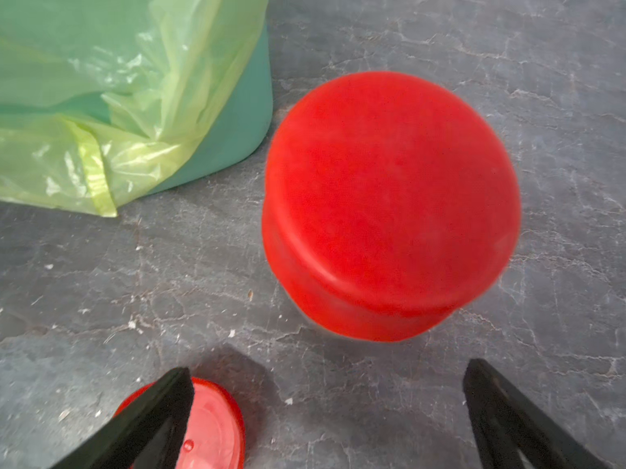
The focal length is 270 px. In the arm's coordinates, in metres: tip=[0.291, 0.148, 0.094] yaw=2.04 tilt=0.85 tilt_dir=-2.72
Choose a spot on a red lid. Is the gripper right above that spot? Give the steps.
Red lid: at (392, 204)
Spot straight below the gripper: (317, 374)
Gap right in the image: about 0.014 m
Gap up in the image: about 0.042 m
Image right, in the arm's axes = (cos(yaw), sin(yaw)) = (cos(2.04), sin(2.04)) = (-0.452, 0.892)
Image up, in the arm's axes = (-sin(yaw), cos(yaw)) = (-0.892, -0.452)
Move = gap right * image right + gap up * image up = 0.014 * (-0.452, 0.892) + 0.042 * (-0.892, -0.452) = (-0.044, -0.006) m
Target = tip + move = (0.291, 0.148) + (-0.044, -0.006) = (0.247, 0.142) m
Distance to move = sqrt((-0.044)^2 + (-0.006)^2) = 0.044 m
Lined up (within 0.02 m)? 0.044 >= 0.02, so no
